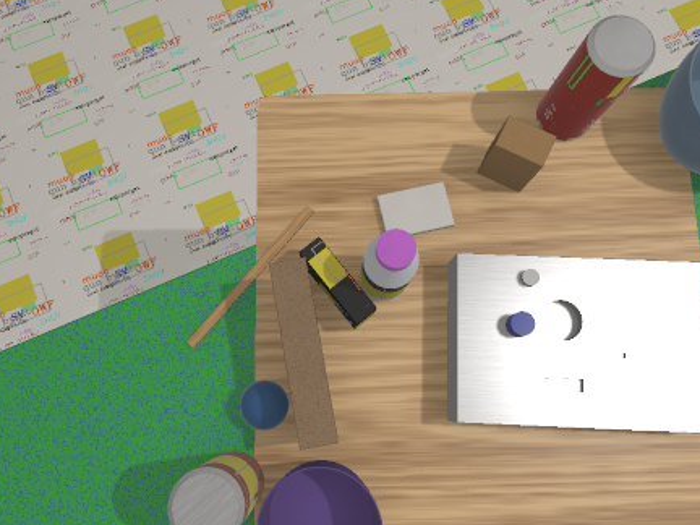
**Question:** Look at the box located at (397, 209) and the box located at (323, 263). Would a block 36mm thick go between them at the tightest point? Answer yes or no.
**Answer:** yes

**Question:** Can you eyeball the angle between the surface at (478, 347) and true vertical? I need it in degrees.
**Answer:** 90 deg

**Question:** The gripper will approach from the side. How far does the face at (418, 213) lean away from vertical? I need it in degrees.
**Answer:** 90 deg

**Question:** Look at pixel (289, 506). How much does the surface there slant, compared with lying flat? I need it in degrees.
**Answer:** 0 deg

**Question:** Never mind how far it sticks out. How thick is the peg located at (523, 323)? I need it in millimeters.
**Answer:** 20mm

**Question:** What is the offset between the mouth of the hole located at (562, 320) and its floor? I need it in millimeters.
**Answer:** 12mm

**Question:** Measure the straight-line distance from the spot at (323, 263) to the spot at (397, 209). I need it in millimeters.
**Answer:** 102mm

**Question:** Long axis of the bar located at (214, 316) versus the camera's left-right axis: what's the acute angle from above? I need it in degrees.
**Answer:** 50 deg

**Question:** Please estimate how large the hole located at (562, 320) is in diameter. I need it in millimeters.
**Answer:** 35mm

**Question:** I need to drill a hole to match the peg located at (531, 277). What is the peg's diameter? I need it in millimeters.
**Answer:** 14mm

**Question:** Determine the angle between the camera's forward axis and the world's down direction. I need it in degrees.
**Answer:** 12 deg

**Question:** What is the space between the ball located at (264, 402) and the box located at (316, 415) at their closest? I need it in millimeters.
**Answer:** 7mm

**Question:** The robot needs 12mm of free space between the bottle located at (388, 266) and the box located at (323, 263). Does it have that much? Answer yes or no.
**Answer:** no

